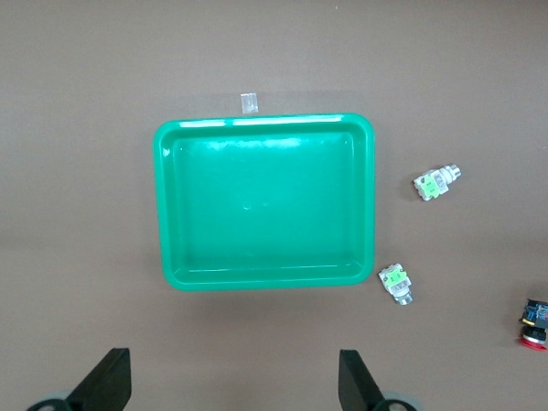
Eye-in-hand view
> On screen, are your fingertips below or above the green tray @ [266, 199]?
The fingertips appear below the green tray @ [266, 199] in the 2D image.
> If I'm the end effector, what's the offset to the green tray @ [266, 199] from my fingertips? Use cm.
2.3 cm to the right, 6.6 cm up and 41.8 cm forward in the hand's frame.
